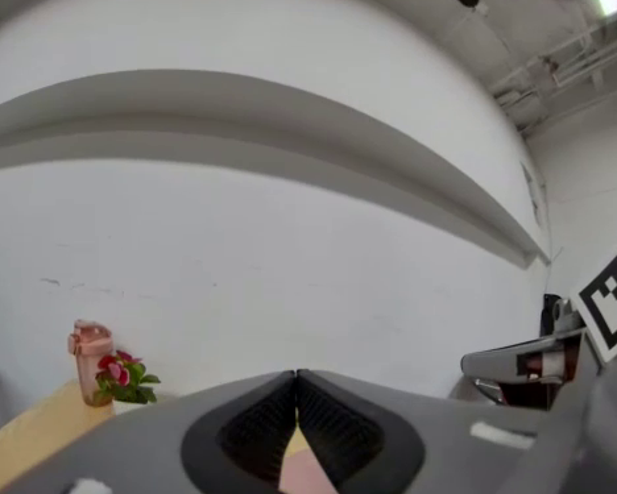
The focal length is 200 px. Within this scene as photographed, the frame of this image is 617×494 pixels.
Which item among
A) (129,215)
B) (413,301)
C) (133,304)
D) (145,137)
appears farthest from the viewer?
(413,301)

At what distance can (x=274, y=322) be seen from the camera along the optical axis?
1.452 ft

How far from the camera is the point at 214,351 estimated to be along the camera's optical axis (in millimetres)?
378

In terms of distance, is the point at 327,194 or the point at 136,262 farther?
the point at 327,194

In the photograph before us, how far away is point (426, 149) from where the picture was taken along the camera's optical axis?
555mm

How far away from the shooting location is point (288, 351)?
0.438 meters

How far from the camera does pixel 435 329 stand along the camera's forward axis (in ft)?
2.089

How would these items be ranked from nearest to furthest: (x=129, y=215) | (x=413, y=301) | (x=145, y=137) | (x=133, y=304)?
(x=133, y=304) → (x=129, y=215) → (x=145, y=137) → (x=413, y=301)

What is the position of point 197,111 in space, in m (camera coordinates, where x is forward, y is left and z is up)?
(0.450, 0.291, 0.384)

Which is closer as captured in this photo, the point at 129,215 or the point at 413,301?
the point at 129,215

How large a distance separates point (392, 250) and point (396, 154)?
310 millimetres

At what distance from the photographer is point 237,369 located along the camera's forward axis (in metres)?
0.386

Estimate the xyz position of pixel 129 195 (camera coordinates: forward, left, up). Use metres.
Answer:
(0.377, 0.431, 0.143)

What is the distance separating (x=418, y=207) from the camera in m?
0.713

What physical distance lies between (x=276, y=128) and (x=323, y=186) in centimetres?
21.9

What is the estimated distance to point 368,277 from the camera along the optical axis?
56.3cm

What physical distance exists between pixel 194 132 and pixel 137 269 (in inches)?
15.48

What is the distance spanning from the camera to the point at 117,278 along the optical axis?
331 mm

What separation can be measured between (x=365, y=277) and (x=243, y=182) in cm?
42.3

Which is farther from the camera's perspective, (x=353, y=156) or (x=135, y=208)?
(x=353, y=156)

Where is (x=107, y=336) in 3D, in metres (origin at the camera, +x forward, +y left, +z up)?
(0.256, 0.403, -0.168)

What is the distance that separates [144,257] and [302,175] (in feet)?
1.499

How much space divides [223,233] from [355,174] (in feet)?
1.445
